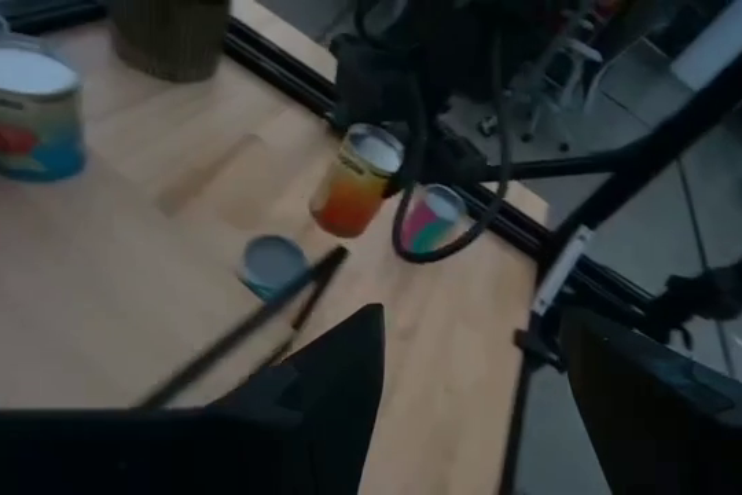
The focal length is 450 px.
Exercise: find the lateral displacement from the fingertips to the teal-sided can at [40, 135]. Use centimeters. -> Left: 32.6cm.
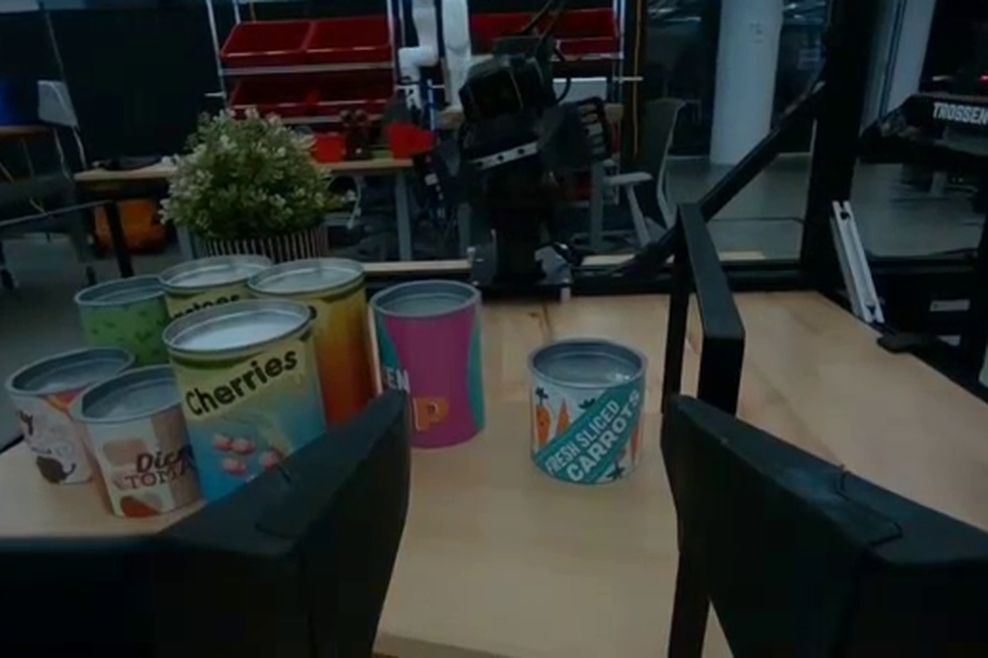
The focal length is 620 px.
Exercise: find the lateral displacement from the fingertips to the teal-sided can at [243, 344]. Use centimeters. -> Left: 12.1cm.
